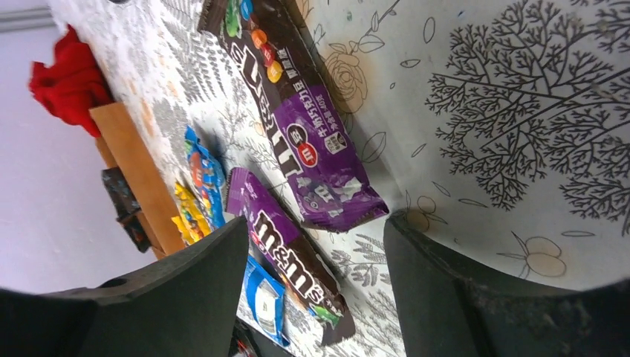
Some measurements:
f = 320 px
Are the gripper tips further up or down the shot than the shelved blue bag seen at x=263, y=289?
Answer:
Up.
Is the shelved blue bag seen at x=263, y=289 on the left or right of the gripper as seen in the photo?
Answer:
Left.
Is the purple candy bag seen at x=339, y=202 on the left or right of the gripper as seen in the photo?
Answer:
Right.
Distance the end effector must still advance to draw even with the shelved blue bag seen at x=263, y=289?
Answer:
3.2 cm.
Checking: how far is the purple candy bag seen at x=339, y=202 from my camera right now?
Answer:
14.4 cm.
